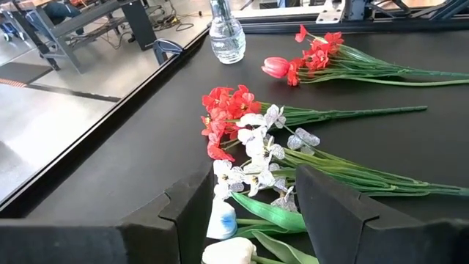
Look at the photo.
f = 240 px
Query: Assuming they are the same real size, which would fill less of this camera's frame, the white bloom at (233,251) or the red flower at (275,66)?
(A) the red flower
(B) the white bloom
Result: A
Query: To stretch a string straight from the camera to one object, which needs the longer string, the red bloom at (215,100) or the white bloom at (233,251)?
(A) the red bloom
(B) the white bloom
Result: A
